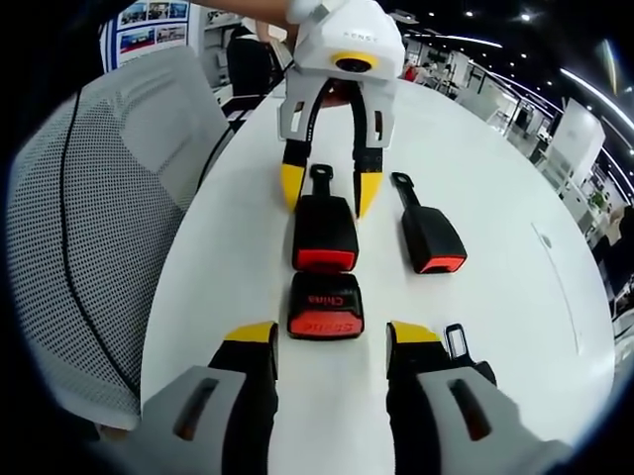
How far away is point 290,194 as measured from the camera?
0.622 ft

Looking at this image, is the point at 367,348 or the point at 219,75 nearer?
the point at 367,348

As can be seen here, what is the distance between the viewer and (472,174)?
0.325m

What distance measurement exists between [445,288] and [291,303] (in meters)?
0.147

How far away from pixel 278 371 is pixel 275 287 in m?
0.066

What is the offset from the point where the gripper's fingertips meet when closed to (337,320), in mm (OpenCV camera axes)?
(5, -9, 1)

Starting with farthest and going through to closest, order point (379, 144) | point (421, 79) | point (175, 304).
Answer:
point (421, 79) > point (379, 144) > point (175, 304)

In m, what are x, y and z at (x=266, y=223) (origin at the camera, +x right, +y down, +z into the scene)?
(-0.056, -0.014, 0.202)

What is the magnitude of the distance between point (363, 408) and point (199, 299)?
0.149 m

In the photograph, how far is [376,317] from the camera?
0.154 meters

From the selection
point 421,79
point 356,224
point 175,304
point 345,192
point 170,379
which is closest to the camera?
point 170,379

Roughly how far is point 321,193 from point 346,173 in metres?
0.064

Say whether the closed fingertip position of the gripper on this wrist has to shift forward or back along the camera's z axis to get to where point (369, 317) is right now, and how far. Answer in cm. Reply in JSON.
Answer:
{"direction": "forward", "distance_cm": 2.8}

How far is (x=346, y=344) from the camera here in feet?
0.453

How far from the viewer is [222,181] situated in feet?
0.778

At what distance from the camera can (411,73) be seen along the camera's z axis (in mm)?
3000

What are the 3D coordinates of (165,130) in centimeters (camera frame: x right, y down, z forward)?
(-20.5, -13.9, 19.0)

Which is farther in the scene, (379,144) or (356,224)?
(356,224)

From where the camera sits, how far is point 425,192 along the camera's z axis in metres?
0.264

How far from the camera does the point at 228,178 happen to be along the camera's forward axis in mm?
241

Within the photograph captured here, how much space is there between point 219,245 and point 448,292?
0.222 metres

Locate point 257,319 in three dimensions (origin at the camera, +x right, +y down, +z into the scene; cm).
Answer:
(-4.9, 6.1, 14.2)

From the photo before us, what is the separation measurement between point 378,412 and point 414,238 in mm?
151

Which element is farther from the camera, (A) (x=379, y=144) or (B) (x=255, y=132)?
(B) (x=255, y=132)

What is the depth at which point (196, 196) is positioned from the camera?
0.709 ft

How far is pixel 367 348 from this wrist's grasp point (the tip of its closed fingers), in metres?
0.037

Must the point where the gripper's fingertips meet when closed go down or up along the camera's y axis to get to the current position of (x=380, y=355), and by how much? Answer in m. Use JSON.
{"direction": "down", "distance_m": 0.026}
